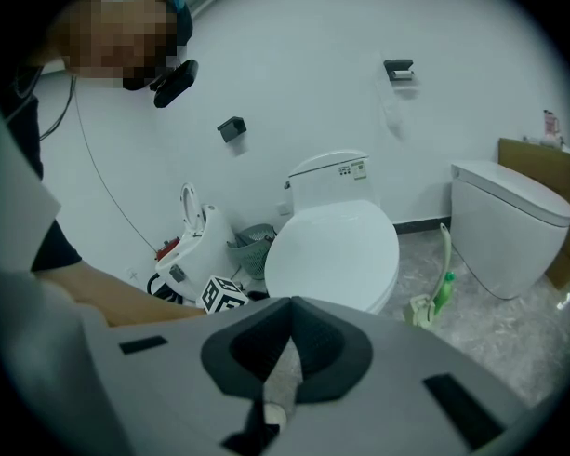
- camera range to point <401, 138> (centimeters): 59.9
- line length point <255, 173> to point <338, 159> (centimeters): 69.5
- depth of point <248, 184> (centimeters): 111.1
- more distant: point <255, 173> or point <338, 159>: point <255, 173>
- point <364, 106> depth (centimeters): 59.0
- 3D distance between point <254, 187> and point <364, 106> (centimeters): 95.7
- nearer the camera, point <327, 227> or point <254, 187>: point <327, 227>
